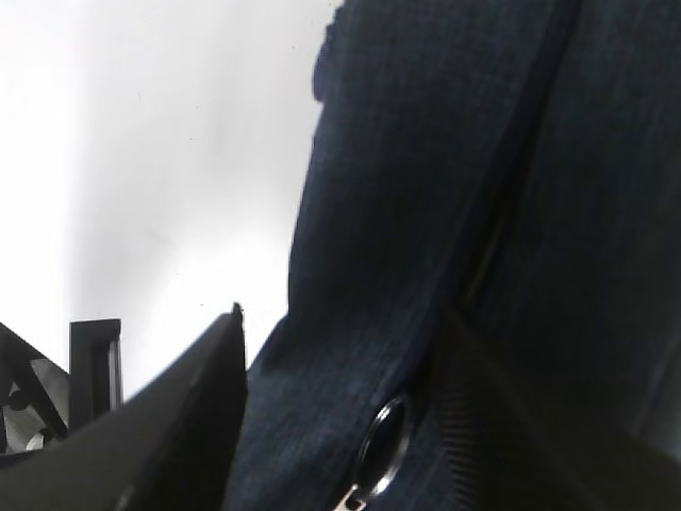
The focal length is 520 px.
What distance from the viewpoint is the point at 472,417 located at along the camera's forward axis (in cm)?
9.3

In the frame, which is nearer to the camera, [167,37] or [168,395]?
[168,395]

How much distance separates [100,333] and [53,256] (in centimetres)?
36.8

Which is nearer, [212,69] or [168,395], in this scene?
[168,395]

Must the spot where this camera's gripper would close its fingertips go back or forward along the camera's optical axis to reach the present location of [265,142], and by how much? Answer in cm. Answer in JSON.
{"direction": "forward", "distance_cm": 24.3}

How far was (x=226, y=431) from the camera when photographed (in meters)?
0.10

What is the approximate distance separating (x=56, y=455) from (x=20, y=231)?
0.57m

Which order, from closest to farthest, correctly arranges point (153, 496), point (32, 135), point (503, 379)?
1. point (153, 496)
2. point (503, 379)
3. point (32, 135)

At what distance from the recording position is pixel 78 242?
49.9cm

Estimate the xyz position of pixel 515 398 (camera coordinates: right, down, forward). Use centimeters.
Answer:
(2.7, 2.5, 8.1)

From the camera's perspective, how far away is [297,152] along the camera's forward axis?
35.2 cm

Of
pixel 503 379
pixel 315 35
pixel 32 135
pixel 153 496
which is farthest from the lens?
pixel 32 135

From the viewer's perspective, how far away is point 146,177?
0.43 metres

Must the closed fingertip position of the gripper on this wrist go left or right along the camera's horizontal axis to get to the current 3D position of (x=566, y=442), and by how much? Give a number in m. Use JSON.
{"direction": "right", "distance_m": 0.031}

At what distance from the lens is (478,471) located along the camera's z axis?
0.298ft

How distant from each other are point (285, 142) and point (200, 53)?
97mm

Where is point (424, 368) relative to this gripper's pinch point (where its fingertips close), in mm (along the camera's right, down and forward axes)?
(20, 6, 3)

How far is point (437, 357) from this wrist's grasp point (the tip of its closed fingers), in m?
0.02

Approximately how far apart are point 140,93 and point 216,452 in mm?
384

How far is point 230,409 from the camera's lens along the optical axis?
0.346 ft

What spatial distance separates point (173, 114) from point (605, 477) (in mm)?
399

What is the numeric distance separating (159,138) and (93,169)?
93 millimetres

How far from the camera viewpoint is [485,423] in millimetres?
86

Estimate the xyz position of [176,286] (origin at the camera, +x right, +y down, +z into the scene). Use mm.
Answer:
(-140, 43, 440)

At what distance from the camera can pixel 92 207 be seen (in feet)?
1.57

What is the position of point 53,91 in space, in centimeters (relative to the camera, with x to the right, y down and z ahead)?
(-26.2, -13.2, 47.8)

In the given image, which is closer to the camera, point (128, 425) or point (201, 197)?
point (128, 425)
